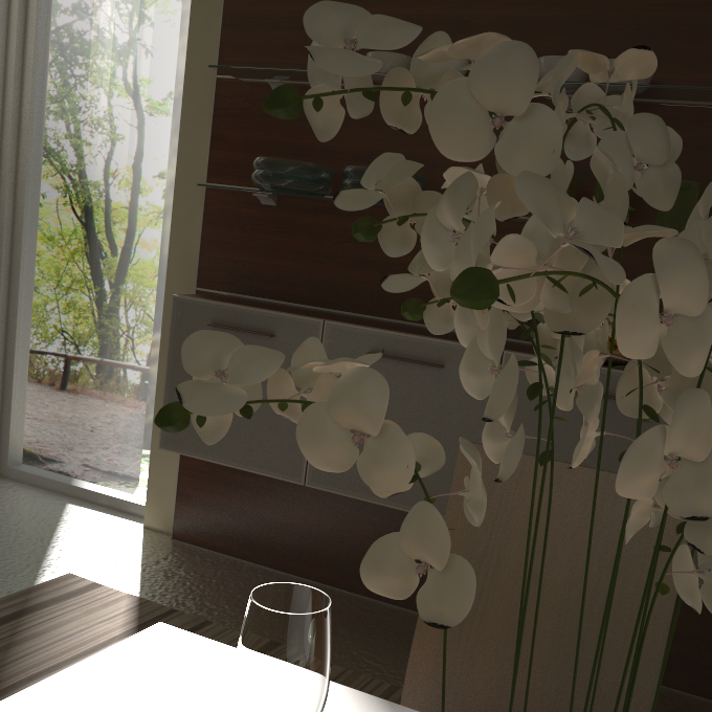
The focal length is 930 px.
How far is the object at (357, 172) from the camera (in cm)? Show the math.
Edge pixels: (341, 179), (426, 177)
True size ≈ 28.7 cm
Apparent size = √((426 − 341)² + (179 − 177)²) = 85 px
Depth = focal length × true size ÷ apparent size = 930 × 28.7 ÷ 85 = 314.0 cm
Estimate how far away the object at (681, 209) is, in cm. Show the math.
Edge pixels: (690, 181), (666, 227)
True size ≈ 15.3 cm
Apparent size = √((690 − 666)² + (227 − 181)²) = 52 px
Depth = focal length × true size ÷ apparent size = 930 × 15.3 ÷ 52 = 273.6 cm
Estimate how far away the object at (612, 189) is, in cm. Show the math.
Edge pixels: (602, 152), (620, 219)
True size ≈ 21.0 cm
Apparent size = √((620 − 602)² + (219 − 152)²) = 69 px
Depth = focal length × true size ÷ apparent size = 930 × 21.0 ÷ 69 = 283.0 cm
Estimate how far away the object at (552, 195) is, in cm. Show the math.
Edge pixels: (523, 173), (573, 217)
True size ≈ 20.8 cm
Apparent size = √((573 − 523)² + (217 − 173)²) = 67 px
Depth = focal length × true size ÷ apparent size = 930 × 20.8 ÷ 67 = 288.7 cm
